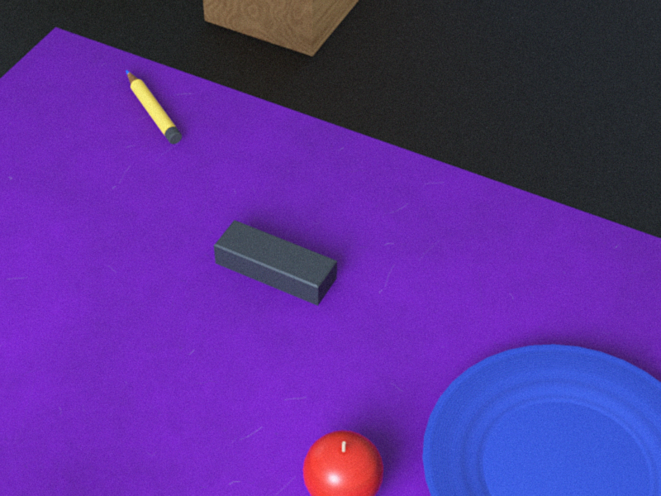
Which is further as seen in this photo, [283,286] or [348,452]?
[283,286]

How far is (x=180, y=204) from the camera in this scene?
113.7 centimetres

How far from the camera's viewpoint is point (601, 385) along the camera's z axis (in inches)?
38.85

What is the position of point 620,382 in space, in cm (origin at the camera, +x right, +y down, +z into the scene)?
(23.7, 11.0, 98.6)

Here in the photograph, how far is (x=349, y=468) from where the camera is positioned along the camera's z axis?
883mm

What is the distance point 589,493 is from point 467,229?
0.952ft

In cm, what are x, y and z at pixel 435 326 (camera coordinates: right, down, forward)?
(9.0, 6.7, 104.1)

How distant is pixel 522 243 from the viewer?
3.630 ft

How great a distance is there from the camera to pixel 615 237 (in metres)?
1.112

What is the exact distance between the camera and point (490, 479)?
0.935 metres

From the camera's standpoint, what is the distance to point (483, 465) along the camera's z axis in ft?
3.096

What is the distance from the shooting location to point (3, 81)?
125.5 cm

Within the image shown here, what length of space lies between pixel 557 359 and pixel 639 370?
66 mm

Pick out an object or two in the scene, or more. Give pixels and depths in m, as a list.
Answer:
- marker (154, 109): 1.206 m

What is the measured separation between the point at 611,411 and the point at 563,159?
1.363 meters

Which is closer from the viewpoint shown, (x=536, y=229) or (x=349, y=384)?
(x=349, y=384)

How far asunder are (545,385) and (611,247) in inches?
7.09

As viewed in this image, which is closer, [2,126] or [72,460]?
[72,460]
